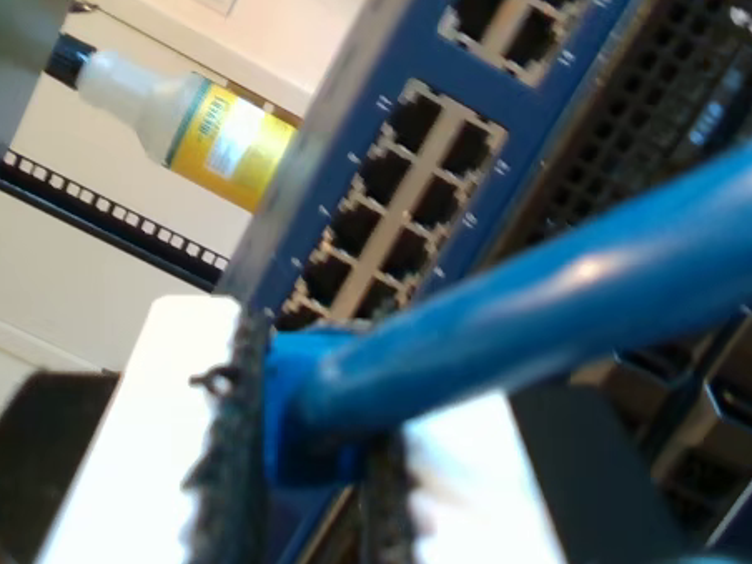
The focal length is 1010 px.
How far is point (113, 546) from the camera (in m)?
0.07
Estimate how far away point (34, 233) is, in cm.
313.2
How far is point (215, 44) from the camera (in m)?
3.20
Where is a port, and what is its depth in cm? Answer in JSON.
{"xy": [415, 118], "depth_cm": 25.4}
